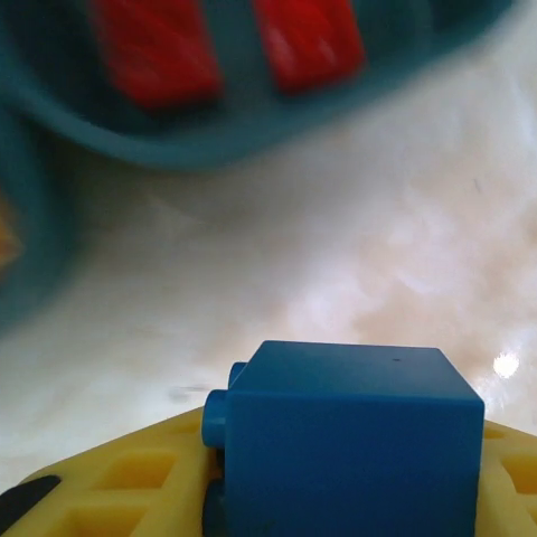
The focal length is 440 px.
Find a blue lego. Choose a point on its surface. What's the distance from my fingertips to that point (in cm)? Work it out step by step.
Where the fingertips would meet: pixel (337, 432), depth ≈ 9.4 cm
Blue lego: pixel (345, 441), depth ≈ 6.3 cm
Forward = object depth − fingertip depth = 6.3 − 9.4 = -3.1 cm
Right of the fingertips ≈ 0.1 cm
Down from the fingertips ≈ -1.0 cm
Distance = √(forward² + right² + down²) = √((-3.1)² + 0.1² + (-1.0)²) = 3.3 cm
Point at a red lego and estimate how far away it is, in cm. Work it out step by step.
Location: (310, 36)
Opposite edges: (265, 48), (355, 26)
Span in the image = √((355 − 265)² + (48 − 26)²) = 93 px
Actual span ≈ 3.4 cm
Distance = focal length × actual span / span in the image = 440 × 3.4 / 93 = 16.1 cm
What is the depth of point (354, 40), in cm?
16.1
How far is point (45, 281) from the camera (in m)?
0.168
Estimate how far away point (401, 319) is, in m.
0.189
